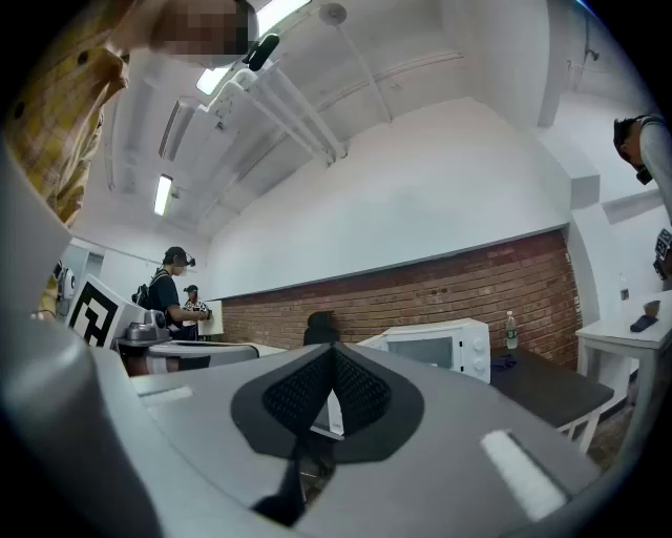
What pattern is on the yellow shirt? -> Plaid checks
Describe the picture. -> A fisheye gripper view shows a white-walled room with a low brick section, a microwave, tables and several people.
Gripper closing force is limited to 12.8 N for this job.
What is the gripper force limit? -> The gripper closing force is limited to 12.8 N.
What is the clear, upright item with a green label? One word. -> Bottle
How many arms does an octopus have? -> Eight arms
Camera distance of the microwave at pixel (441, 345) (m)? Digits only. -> 0.71
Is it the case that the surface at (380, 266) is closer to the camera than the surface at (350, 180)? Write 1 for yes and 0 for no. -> 1
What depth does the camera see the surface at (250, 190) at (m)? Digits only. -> 2.32
